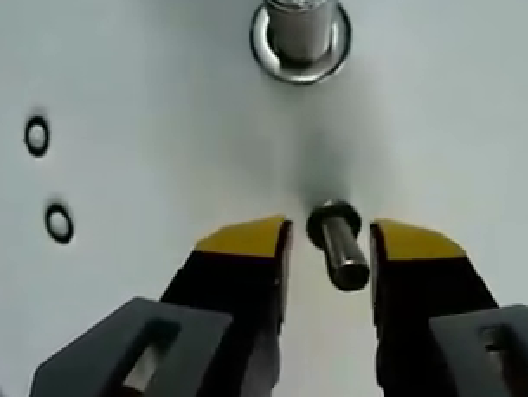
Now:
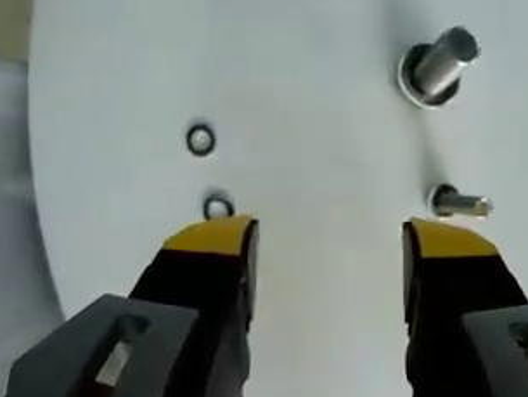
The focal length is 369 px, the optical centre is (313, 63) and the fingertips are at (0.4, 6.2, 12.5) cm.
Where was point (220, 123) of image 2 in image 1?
[58, 116]
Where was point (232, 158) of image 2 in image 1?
[68, 159]
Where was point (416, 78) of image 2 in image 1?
[280, 48]
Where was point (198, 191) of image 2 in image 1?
[40, 199]
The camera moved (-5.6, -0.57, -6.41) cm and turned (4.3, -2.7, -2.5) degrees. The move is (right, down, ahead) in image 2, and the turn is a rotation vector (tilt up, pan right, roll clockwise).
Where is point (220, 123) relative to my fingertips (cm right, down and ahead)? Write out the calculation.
Same point in image 1: (58, 116)
Lens distortion: too large to triangulate
Estimated depth ≈ 20.2 cm
Right of the camera ≈ -5.3 cm
Down from the camera ≈ 3.4 cm
Offset = (right, down, depth) − fingertips = (-5.3, 3.4, 20.2) − (0.4, 6.2, 12.5) = (-5.7, -2.8, 7.7) cm
Between the fingers? no
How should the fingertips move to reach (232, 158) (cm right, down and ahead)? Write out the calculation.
Same point in image 1: (68, 159)
Lens distortion: too large to triangulate
Estimated depth ≈ 19.6 cm
Right of the camera ≈ -4.5 cm
Down from the camera ≈ 5.3 cm
Offset = (right, down, depth) − fingertips = (-4.5, 5.3, 19.6) − (0.4, 6.2, 12.5) = (-4.9, -0.9, 7.1) cm
Between the fingers? no
